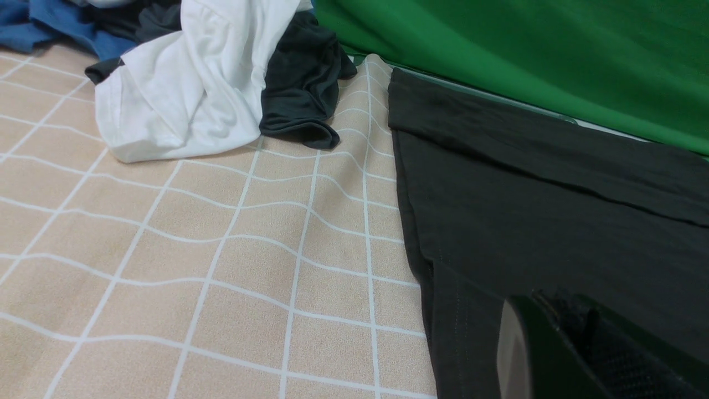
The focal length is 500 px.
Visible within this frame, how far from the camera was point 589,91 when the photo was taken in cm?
64.4

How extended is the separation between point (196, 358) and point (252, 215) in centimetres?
11.0

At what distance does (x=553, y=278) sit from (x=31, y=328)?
1.088ft

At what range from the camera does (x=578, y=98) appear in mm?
649

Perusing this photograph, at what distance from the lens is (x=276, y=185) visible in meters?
0.36

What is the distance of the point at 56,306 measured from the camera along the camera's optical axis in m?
0.24

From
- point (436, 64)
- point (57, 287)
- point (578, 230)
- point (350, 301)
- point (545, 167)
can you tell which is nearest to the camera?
point (57, 287)

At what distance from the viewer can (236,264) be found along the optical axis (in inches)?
11.71

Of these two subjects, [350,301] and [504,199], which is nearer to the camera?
[350,301]

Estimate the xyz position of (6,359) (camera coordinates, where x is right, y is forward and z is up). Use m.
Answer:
(-0.151, 0.216, -0.067)

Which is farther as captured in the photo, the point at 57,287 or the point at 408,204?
the point at 408,204

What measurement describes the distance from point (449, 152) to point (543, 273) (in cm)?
15.3

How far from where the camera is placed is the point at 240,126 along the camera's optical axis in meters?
0.39

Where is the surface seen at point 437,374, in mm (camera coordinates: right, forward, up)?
(45, 277, -93)

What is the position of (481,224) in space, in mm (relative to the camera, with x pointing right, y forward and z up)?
(100, 400, -15)

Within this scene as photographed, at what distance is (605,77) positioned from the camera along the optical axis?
0.63 m

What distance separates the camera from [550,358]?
83 millimetres

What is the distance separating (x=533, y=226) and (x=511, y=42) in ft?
0.95

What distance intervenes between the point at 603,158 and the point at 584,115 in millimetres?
117

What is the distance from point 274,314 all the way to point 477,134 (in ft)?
1.06

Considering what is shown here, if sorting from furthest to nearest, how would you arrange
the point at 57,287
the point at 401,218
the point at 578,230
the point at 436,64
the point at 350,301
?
the point at 436,64
the point at 578,230
the point at 401,218
the point at 350,301
the point at 57,287

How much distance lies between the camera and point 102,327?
240 millimetres

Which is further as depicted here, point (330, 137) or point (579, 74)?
point (579, 74)
